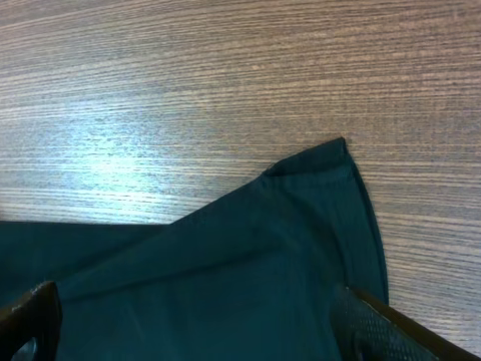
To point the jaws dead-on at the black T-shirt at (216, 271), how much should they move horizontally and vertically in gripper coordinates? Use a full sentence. To center the black T-shirt at (216, 271) on the tool axis, the gripper moves 8 millimeters to the right and 60 millimeters down.
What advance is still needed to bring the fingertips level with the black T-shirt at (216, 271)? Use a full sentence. Ignoring sideways offset, the black T-shirt at (216, 271) is ahead of the fingertips along the gripper's pointing direction by 84 millimeters.
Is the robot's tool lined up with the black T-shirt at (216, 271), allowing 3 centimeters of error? no
